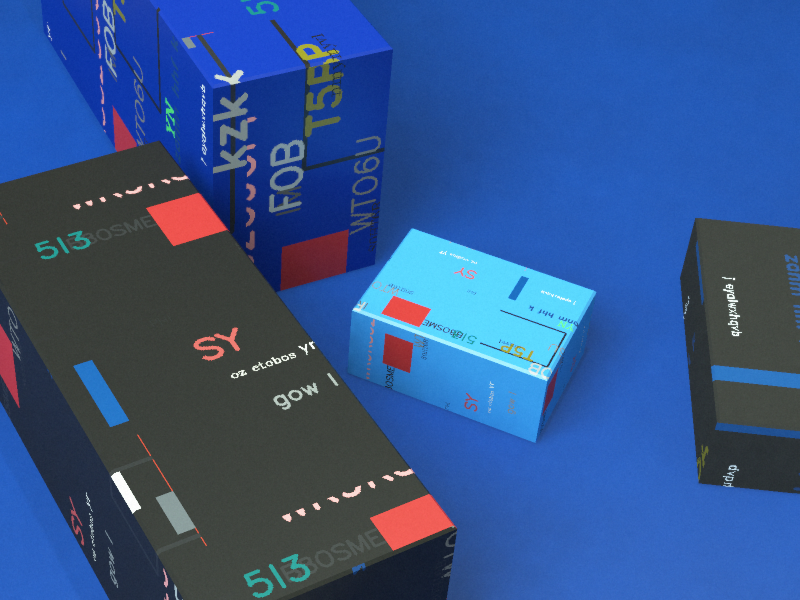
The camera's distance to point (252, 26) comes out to 0.491 m.
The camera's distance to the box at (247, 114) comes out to 0.479 m.
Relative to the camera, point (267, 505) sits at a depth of 0.386 m.
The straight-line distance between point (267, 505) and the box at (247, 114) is 0.141 m.
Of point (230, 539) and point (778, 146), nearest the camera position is point (230, 539).
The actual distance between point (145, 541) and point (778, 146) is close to 0.339 m.
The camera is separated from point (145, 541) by 0.380 m.
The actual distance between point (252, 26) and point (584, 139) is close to 0.171 m.
